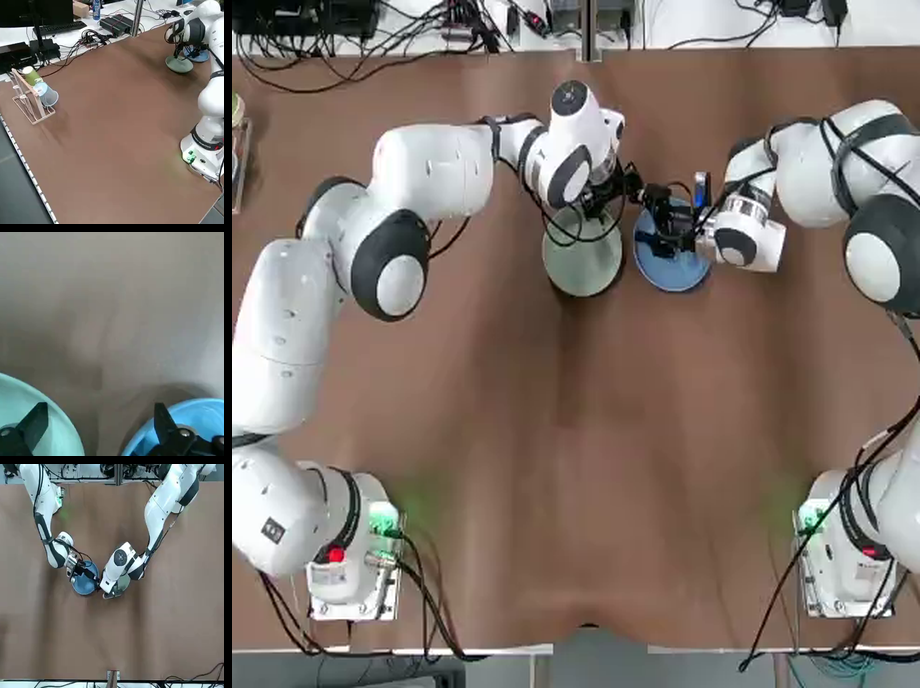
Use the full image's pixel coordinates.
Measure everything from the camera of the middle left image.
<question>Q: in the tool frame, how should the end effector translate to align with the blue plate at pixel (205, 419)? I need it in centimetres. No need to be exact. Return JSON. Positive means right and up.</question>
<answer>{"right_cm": 11, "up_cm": -4}</answer>
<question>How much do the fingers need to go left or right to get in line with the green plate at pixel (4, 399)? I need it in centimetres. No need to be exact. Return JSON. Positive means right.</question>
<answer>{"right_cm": -8}</answer>
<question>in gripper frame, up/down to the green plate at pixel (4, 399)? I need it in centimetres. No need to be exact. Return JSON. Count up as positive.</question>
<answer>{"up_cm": 1}</answer>
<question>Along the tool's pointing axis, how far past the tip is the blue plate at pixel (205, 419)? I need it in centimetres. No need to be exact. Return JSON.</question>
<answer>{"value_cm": 4}</answer>
